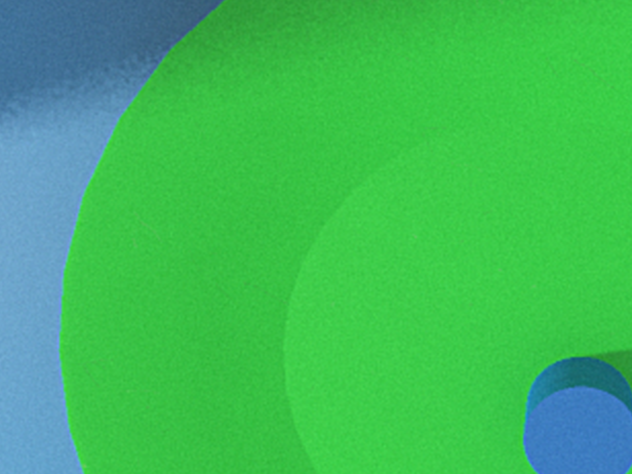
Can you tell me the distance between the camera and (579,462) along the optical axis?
0.249 meters

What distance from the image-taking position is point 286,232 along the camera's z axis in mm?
272

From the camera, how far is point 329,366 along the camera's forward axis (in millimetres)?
282

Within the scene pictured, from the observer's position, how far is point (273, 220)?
27.0 centimetres

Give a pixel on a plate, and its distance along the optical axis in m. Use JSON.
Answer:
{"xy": [497, 232], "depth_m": 0.261}

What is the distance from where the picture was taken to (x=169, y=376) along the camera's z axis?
0.923ft

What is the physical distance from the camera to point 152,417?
0.283 metres

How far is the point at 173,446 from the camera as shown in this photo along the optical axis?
285 millimetres

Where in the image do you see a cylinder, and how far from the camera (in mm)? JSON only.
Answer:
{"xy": [581, 425], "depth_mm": 247}

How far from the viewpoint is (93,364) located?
277 millimetres
